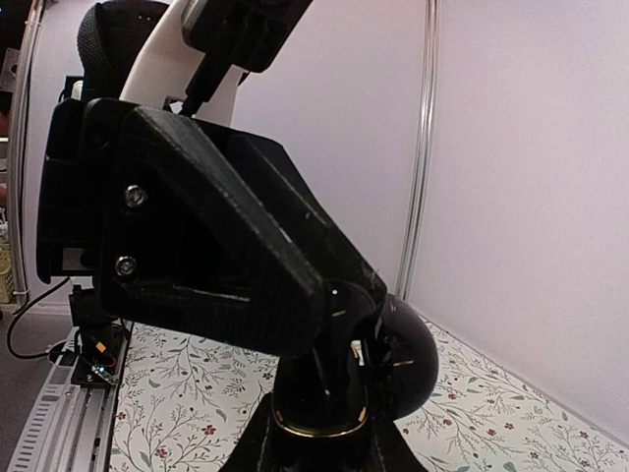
### Is the surface at column 309, row 289 farther from the camera than the surface at column 425, row 449?
no

### Figure out whether the surface at column 471, row 326 or the surface at column 540, row 408 is nearer the camera.
surface at column 540, row 408

### Would you say the surface at column 254, row 335 sits under 200 millimeters away from the camera?
yes

### Based on this photo, what's the distance between the surface at column 454, row 420 and the surface at column 135, row 44, in mm?
582

### Range to the surface at column 454, row 420, in mm?
440

